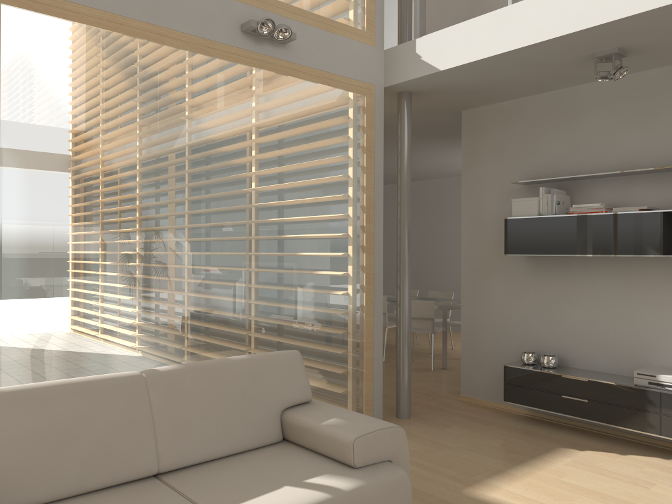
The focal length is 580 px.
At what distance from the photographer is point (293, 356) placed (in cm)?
309

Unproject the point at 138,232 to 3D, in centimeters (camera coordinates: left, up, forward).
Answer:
(114, 11, 335)

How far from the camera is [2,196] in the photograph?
2893 millimetres

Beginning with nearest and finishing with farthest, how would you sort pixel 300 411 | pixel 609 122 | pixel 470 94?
pixel 300 411 < pixel 609 122 < pixel 470 94

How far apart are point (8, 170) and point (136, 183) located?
0.66 m

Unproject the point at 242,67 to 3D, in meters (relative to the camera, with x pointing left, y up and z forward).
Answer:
(0.61, 1.21, 3.81)

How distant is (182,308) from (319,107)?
177 cm

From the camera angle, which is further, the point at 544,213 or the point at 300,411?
the point at 544,213

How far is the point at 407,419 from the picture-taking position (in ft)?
15.7

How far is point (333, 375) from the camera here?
171 inches

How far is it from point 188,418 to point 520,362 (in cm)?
315

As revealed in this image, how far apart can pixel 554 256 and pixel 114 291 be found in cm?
338

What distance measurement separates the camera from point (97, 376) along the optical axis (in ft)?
8.05

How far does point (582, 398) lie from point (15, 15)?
4.31 m

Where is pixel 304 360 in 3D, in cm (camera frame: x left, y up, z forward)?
(22, -78, 416)

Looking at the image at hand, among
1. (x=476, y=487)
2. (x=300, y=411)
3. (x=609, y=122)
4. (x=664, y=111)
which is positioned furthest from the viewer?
(x=609, y=122)

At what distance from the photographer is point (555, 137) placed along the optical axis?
15.6 ft

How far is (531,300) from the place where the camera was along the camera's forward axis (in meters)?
4.91

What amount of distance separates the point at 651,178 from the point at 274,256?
109 inches

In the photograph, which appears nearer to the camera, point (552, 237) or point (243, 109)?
point (243, 109)

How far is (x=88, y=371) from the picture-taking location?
3.17 m

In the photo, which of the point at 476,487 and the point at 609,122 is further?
the point at 609,122

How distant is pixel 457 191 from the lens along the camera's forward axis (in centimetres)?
1013
